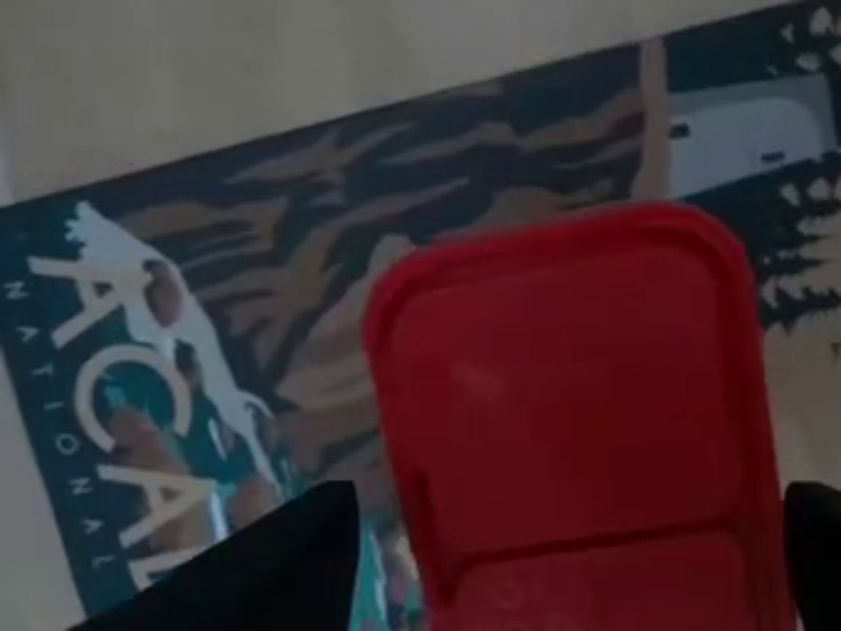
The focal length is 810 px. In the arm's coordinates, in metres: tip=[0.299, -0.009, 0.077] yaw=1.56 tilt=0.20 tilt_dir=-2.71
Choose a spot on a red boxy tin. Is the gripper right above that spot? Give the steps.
Red boxy tin: pixel (580, 452)
Where the gripper would land: (573, 513)
Offset right in the picture ≈ 0.000 m
Offset up in the picture ≈ 0.011 m
Picture right, in the arm's axes = (cos(yaw), sin(yaw)) = (cos(1.56), sin(1.56)) = (0.011, 1.000)
Picture up, in the arm's axes = (-sin(yaw), cos(yaw)) = (-1.000, 0.011)
Move = offset right · picture right + offset up · picture up = 0.000 · (0.011, 1.000) + 0.011 · (-1.000, 0.011) = (-0.011, 0.000) m
New position = tip + move = (0.299, -0.009) + (-0.011, 0.000) = (0.288, -0.009) m
Length of the move = √((-0.011)² + 0.000²) = 0.011 m
Lined up (within 0.02 m)? 0.011 < 0.02, so yes
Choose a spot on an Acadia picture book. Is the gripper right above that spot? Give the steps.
Acadia picture book: pixel (168, 398)
Where the gripper would land: (573, 513)
Offset right in the picture ≈ -0.096 m
Offset up in the picture ≈ -0.001 m
Picture right, in the arm's axes = (cos(yaw), sin(yaw)) = (cos(1.56), sin(1.56)) = (0.011, 1.000)
Picture up, in the arm's axes = (-sin(yaw), cos(yaw)) = (-1.000, 0.011)
Move = offset right · picture right + offset up · picture up = -0.096 · (0.011, 1.000) + (-0.001) · (-1.000, 0.011) = (0.000, -0.096) m
New position = tip + move = (0.299, -0.009) + (0.000, -0.096) = (0.299, -0.105) m
Length of the move = √(0.000² + (-0.096)²) = 0.096 m
Lined up (within 0.02 m)? 0.096 ≥ 0.02, so no
